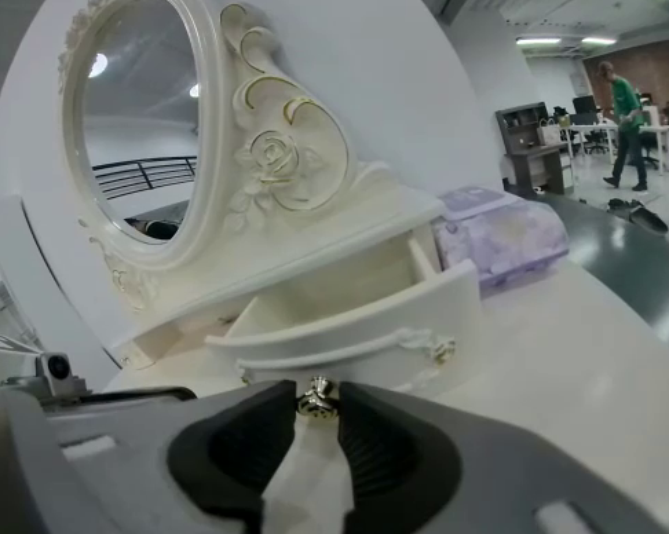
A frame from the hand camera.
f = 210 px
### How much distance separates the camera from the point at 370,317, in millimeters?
97 mm

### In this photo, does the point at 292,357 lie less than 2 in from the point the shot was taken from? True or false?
false

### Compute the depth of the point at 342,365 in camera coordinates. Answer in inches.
4.1 in

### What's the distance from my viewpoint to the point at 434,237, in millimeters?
164 mm

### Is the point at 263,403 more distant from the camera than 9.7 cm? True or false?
false

